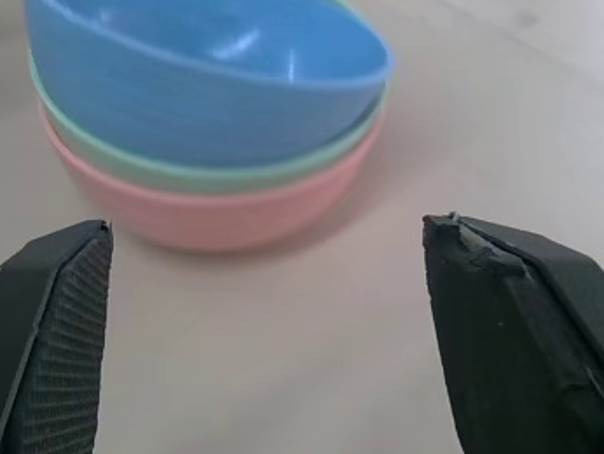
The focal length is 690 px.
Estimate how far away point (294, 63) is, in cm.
29.3
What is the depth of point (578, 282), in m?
0.071
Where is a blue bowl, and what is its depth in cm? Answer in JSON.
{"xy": [145, 65], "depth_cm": 20.5}
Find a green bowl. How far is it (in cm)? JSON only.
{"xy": [133, 168], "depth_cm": 22.6}
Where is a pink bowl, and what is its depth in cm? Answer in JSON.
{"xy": [175, 220], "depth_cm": 23.8}
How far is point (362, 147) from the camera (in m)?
0.251
